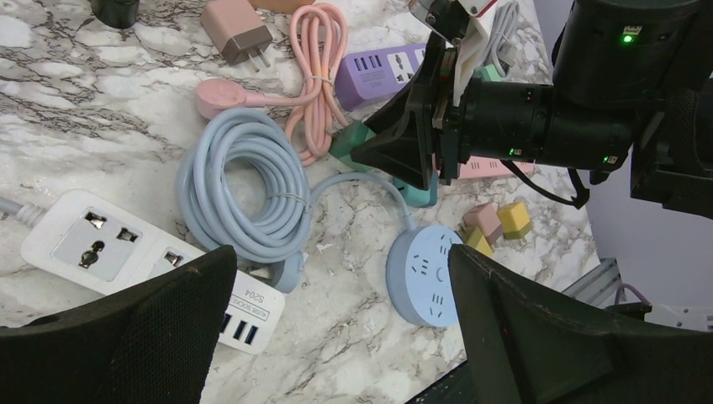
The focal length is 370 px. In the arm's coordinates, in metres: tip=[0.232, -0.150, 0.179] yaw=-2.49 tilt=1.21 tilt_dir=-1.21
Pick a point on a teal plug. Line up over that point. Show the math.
Teal plug: at (350, 138)
Where the gripper would land: (215, 271)
Gap right in the picture ≈ 0.103 m
Gap up in the picture ≈ 0.125 m
Picture right, in the arm's axes = (cos(yaw), sin(yaw)) = (cos(-2.49), sin(-2.49)) = (-0.795, -0.606)
Picture up, in the arm's axes = (-sin(yaw), cos(yaw)) = (0.606, -0.795)
Move = gap right × picture right + gap up × picture up = 0.103 × (-0.795, -0.606) + 0.125 × (0.606, -0.795) = (-0.006, -0.162) m
Goal = tip + move = (0.232, -0.150) + (-0.006, -0.162) = (0.226, -0.312) m
Distance to move = √((-0.006)² + (-0.162)²) = 0.162 m
Lined up before moving (within 0.02 m)? 0.162 ≥ 0.02, so no
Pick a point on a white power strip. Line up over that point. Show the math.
White power strip: at (90, 243)
Where the gripper would land: (215, 271)
Gap right in the picture ≈ -0.082 m
Gap up in the picture ≈ 0.012 m
Picture right, in the arm's axes = (cos(yaw), sin(yaw)) = (cos(-2.49), sin(-2.49)) = (-0.795, -0.606)
Picture up, in the arm's axes = (-sin(yaw), cos(yaw)) = (0.606, -0.795)
Move = gap right × picture right + gap up × picture up = -0.082 × (-0.795, -0.606) + 0.012 × (0.606, -0.795) = (0.072, 0.040) m
Goal = tip + move = (0.232, -0.150) + (0.072, 0.040) = (0.304, -0.110) m
Distance to move = √(0.072² + 0.040²) = 0.082 m
Lined up before moving (within 0.02 m)? 0.082 ≥ 0.02, so no
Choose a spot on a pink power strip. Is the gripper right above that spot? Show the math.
Pink power strip: at (481, 167)
Where the gripper would land: (215, 271)
Gap right in the picture ≈ 0.313 m
Gap up in the picture ≈ 0.141 m
Picture right, in the arm's axes = (cos(yaw), sin(yaw)) = (cos(-2.49), sin(-2.49)) = (-0.795, -0.606)
Picture up, in the arm's axes = (-sin(yaw), cos(yaw)) = (0.606, -0.795)
Move = gap right × picture right + gap up × picture up = 0.313 × (-0.795, -0.606) + 0.141 × (0.606, -0.795) = (-0.163, -0.302) m
Goal = tip + move = (0.232, -0.150) + (-0.163, -0.302) = (0.069, -0.452) m
Distance to move = √((-0.163)² + (-0.302)²) = 0.343 m
Lined up (within 0.02 m)? 0.343 ≥ 0.02, so no
